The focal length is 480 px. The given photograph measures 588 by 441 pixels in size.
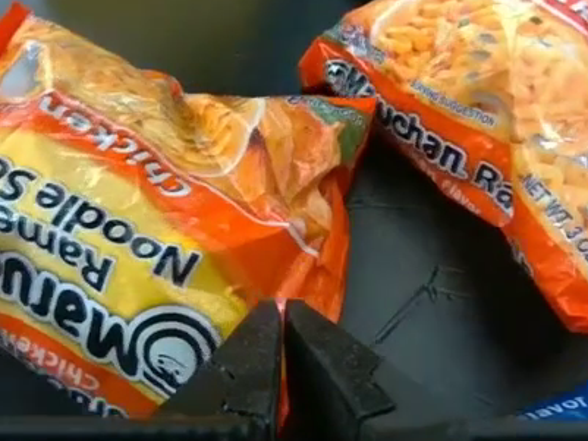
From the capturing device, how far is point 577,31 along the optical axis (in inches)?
5.18

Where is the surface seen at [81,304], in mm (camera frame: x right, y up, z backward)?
(-46, -18, -97)

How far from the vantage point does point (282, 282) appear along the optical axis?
0.111 m

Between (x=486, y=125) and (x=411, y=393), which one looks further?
(x=486, y=125)

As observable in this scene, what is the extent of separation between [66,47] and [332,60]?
8.4cm

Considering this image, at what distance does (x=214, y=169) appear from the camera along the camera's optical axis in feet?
0.377

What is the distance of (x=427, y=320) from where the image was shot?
13.0 centimetres

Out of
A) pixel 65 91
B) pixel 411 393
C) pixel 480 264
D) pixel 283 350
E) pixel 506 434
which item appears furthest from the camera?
pixel 480 264

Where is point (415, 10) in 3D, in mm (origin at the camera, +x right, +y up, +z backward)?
(36, 63, -149)

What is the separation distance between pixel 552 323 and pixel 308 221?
6.9 cm

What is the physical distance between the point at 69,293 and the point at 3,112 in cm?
5.6

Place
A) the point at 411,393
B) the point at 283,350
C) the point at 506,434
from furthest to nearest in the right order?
the point at 283,350, the point at 411,393, the point at 506,434

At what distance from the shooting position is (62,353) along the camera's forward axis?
0.099 meters

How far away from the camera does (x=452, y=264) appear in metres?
0.140

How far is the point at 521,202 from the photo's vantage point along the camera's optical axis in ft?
0.380

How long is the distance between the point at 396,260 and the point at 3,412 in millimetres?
115

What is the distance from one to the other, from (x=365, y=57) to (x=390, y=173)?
3.7cm

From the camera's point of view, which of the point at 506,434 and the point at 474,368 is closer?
the point at 506,434

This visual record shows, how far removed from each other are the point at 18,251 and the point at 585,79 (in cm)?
13.8

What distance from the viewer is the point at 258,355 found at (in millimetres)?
75

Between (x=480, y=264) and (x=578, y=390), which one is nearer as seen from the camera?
(x=578, y=390)

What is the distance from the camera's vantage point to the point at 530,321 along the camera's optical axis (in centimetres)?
13.1

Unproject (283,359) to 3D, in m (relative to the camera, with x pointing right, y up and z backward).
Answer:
(-0.002, -0.027, -0.092)
